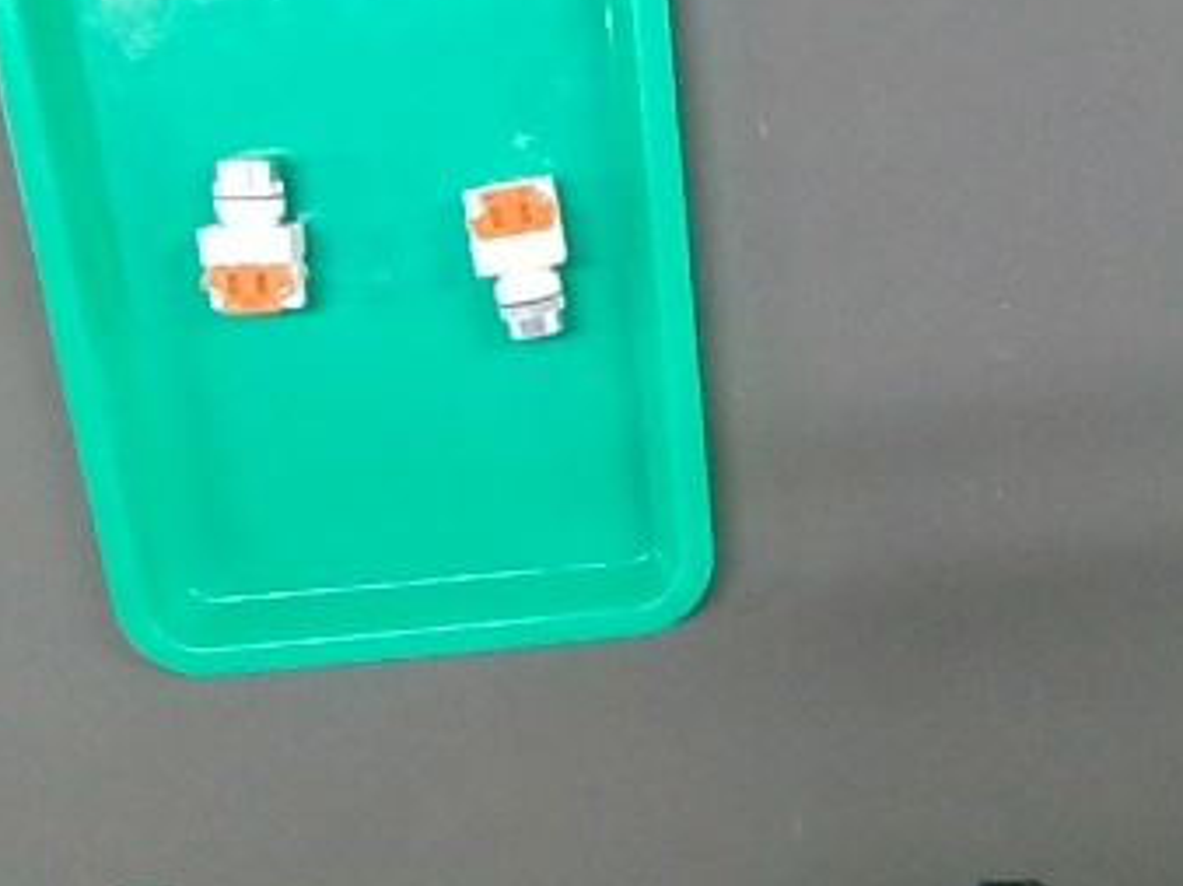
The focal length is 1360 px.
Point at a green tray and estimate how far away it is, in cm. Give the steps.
Pixel: (362, 474)
Edge pixels: (42, 283), (683, 223)
Apparent size = √((683 − 42)² + (283 − 223)²) = 644 px
True size ≈ 26.3 cm
Depth = focal length × true size / apparent size = 1360 × 26.3 / 644 = 55.5 cm
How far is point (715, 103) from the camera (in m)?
0.569
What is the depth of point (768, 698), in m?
0.647
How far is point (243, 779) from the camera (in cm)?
64.9
